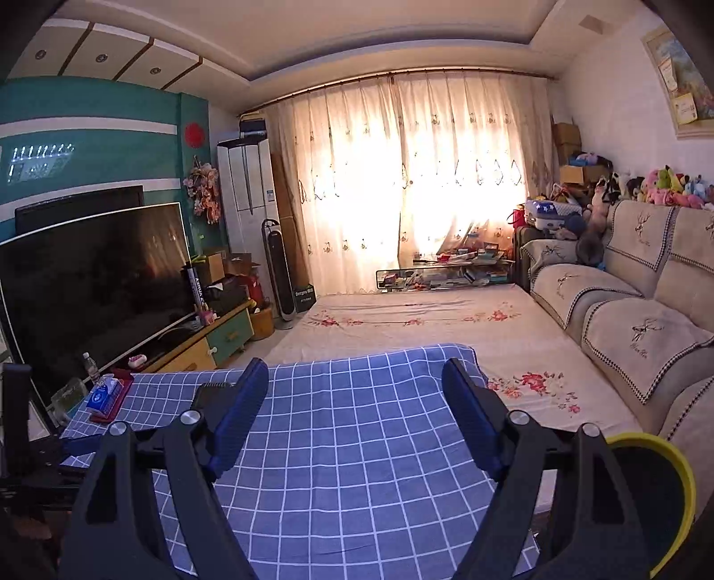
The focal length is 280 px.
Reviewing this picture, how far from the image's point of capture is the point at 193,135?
186.6 cm

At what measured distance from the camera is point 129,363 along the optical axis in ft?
3.490

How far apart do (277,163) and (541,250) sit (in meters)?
2.530

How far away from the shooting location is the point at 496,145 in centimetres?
206.5

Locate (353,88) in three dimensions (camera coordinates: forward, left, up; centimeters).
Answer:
(216.0, 1.2, 200.6)

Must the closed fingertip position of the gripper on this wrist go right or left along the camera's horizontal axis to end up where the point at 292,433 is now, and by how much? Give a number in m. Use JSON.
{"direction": "left", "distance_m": 0.070}

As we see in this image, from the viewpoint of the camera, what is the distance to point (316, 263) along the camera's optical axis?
2.793 metres

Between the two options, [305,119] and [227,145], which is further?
[305,119]

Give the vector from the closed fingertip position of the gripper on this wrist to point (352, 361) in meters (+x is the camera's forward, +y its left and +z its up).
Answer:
(0.234, 0.004, -0.056)

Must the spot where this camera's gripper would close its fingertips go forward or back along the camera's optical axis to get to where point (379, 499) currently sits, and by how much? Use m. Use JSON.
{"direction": "forward", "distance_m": 0.054}

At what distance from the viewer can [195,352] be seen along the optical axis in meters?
1.444

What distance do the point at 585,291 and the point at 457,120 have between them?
191.6cm

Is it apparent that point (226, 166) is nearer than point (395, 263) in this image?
Yes

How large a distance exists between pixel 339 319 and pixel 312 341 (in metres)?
0.339

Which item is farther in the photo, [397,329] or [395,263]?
[395,263]

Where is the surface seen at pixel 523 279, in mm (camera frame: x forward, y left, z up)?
(1938, -1376, 99)

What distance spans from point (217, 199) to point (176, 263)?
2.489ft

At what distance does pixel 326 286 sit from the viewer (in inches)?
111.72

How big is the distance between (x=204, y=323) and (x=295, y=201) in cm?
158.6

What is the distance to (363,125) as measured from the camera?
2.290 meters

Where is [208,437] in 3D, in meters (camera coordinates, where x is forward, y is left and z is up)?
(0.068, 0.046, -0.046)

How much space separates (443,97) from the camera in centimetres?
202.0

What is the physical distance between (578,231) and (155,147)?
10.892 ft

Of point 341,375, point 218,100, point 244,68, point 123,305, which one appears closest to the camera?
point 341,375

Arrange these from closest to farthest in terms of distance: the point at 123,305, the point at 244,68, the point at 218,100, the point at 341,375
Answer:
1. the point at 341,375
2. the point at 123,305
3. the point at 244,68
4. the point at 218,100

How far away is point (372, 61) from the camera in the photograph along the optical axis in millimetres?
1798

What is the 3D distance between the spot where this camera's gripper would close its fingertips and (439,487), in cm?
15.9
